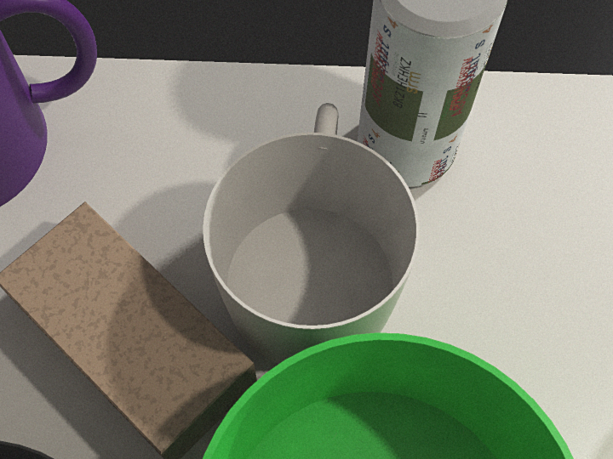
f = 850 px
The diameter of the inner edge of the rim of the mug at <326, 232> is 8.8 centimetres.
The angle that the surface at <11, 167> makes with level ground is 90°.
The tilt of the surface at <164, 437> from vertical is 90°.
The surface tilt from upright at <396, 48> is 0°.
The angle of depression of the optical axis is 65°.
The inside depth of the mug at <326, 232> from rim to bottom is 6.8 centimetres.
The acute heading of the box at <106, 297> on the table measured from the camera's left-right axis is 44°.
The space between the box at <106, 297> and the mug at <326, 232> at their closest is 0.8 centimetres.
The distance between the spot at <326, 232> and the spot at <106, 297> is 11.3 centimetres.
